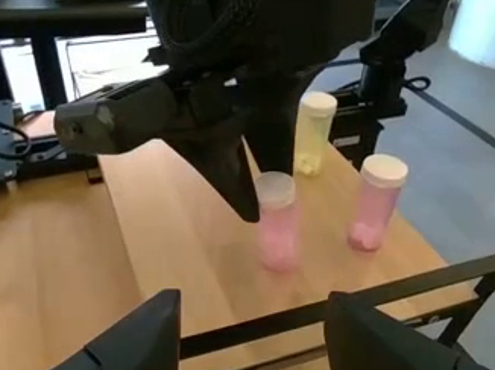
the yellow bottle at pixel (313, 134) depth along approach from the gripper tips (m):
0.28
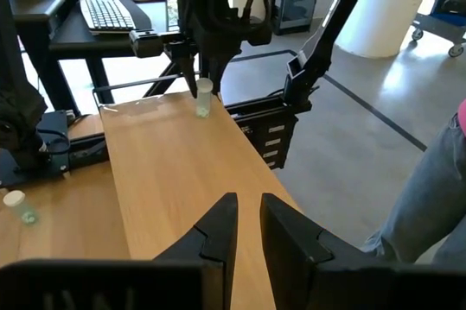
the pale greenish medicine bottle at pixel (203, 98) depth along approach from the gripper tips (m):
0.34
